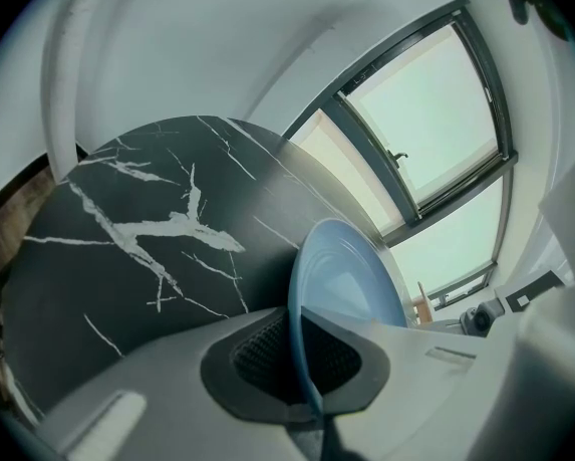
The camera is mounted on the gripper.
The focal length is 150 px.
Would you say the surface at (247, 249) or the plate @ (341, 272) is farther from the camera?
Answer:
The plate @ (341, 272).
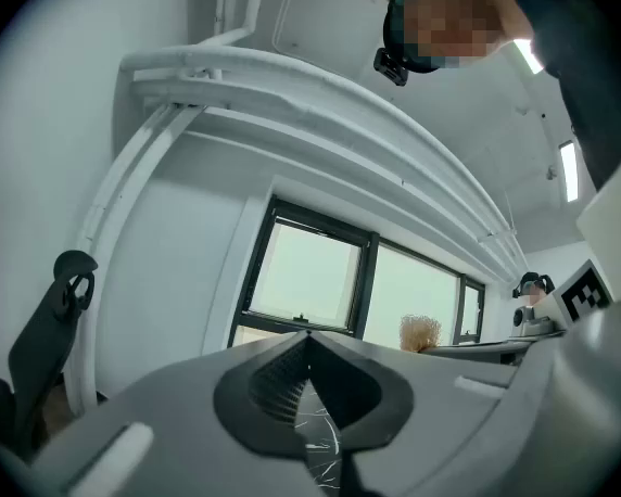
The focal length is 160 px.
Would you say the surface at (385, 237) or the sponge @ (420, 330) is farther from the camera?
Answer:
The surface at (385, 237).
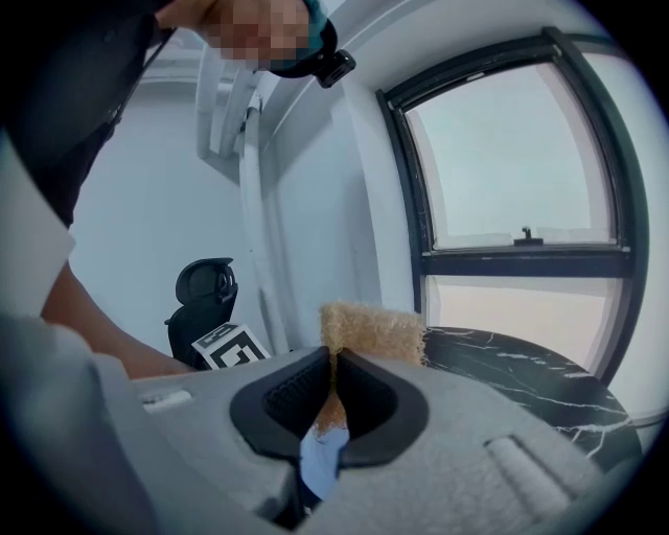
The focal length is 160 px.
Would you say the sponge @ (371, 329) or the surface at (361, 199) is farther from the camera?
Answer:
The surface at (361, 199).
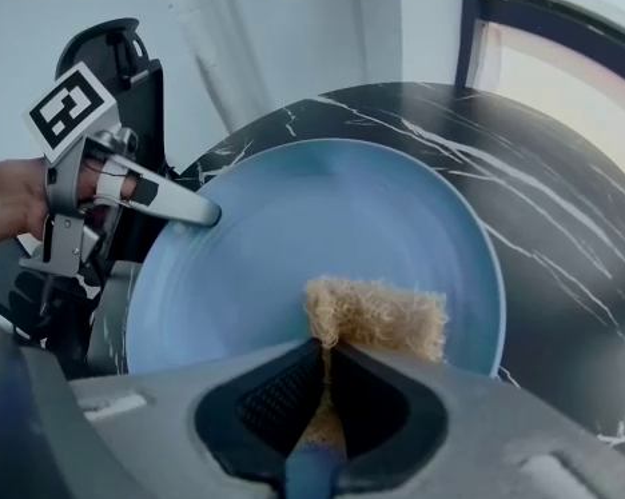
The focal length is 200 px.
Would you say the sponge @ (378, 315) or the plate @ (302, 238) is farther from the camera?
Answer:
The plate.
